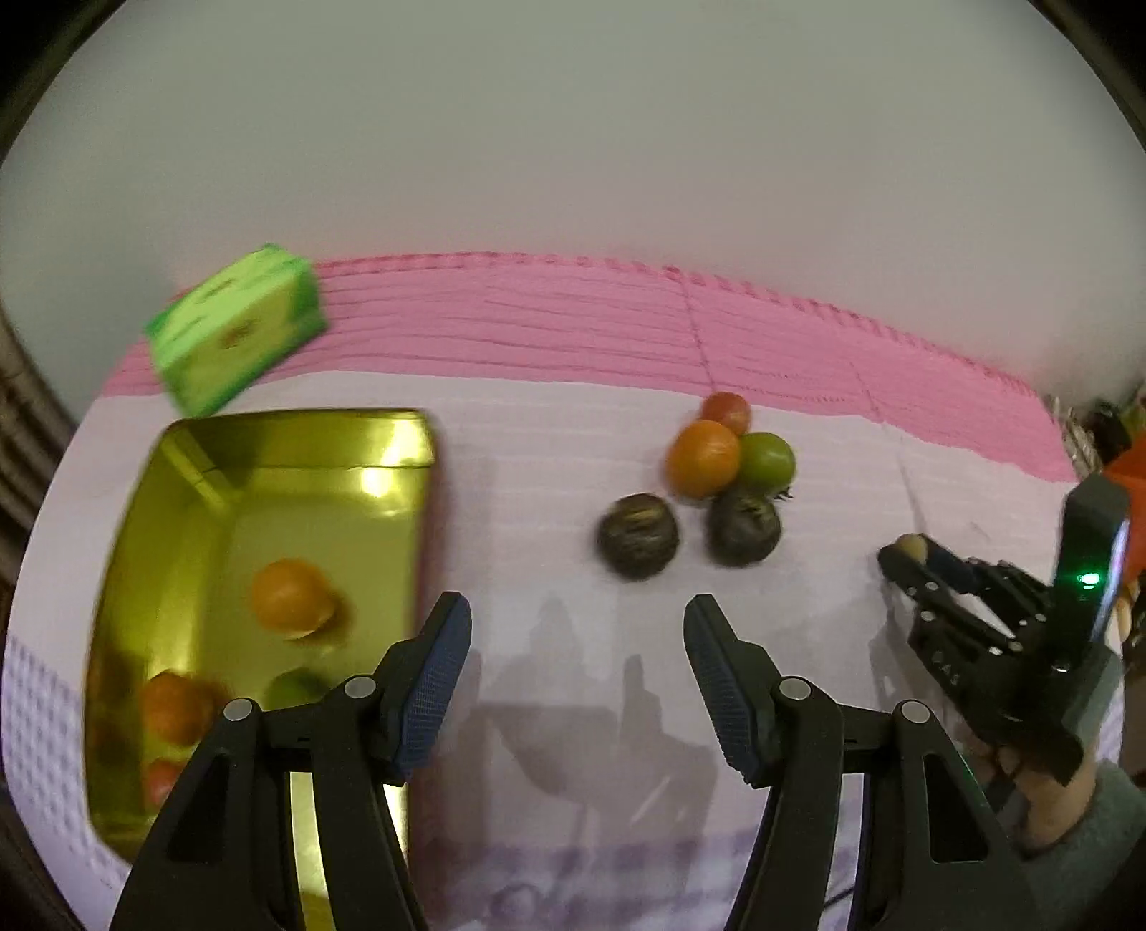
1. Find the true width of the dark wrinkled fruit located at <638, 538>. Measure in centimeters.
About 3.6cm, judging by the image.
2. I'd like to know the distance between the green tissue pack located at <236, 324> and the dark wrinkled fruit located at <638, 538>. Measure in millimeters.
roughly 280mm
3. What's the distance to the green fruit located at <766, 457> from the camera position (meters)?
Looks like 0.211m.
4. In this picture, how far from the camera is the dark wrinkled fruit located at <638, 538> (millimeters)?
Its depth is about 191mm.
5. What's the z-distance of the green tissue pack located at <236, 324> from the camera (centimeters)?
21.2cm.
